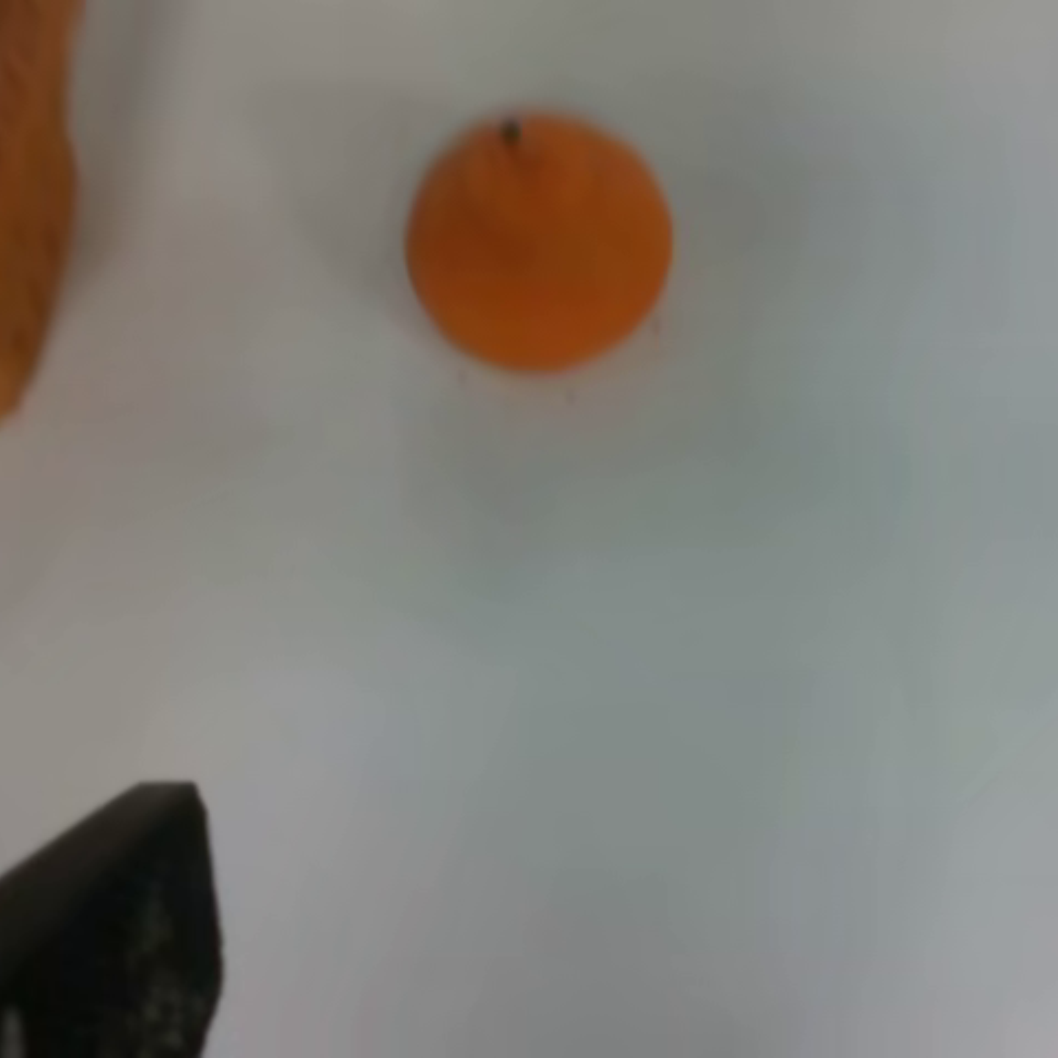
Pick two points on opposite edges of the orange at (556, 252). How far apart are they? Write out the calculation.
Real size ≈ 7.9 cm
Opposite edges: (422, 185), (655, 301)
Size in pixels = √((655 − 422)² + (301 − 185)²) = 260 px
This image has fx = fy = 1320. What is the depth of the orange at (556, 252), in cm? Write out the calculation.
Distance = focal length × real size ÷ size in pixels = 1320 × 7.9 ÷ 260 = 40.1 cm
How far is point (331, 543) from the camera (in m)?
0.428
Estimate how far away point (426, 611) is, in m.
0.418
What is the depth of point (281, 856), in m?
0.393
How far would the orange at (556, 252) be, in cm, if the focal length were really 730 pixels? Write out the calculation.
Distance = focal length × real size ÷ size in pixels = 730 × 7.9 ÷ 260 = 22.2 cm
